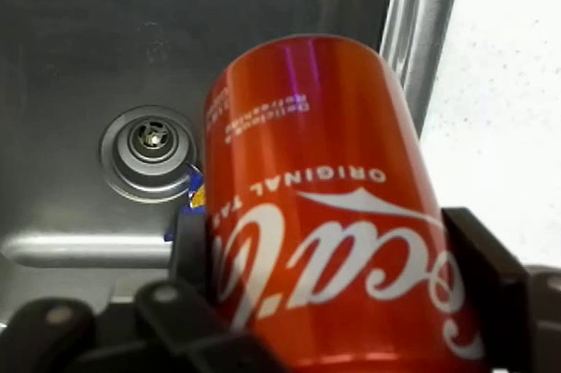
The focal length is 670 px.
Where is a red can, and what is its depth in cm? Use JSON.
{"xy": [337, 282], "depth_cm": 13.0}
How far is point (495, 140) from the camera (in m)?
0.604
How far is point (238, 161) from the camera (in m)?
0.159
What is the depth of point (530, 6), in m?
0.544
